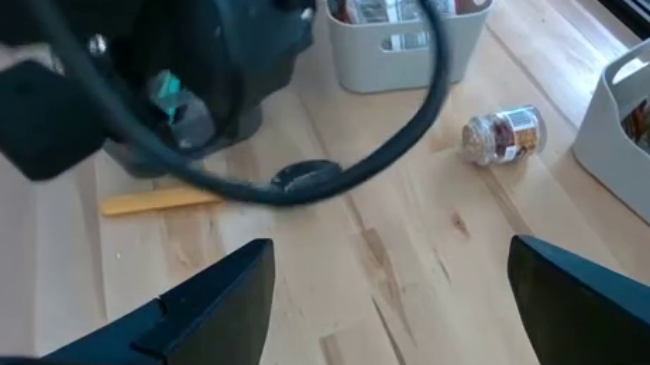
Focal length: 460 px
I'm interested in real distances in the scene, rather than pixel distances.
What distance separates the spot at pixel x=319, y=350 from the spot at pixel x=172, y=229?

~147 mm

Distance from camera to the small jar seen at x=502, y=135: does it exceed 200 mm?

yes

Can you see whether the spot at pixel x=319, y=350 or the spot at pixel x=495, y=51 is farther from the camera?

the spot at pixel x=495, y=51

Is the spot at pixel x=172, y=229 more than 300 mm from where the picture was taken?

yes

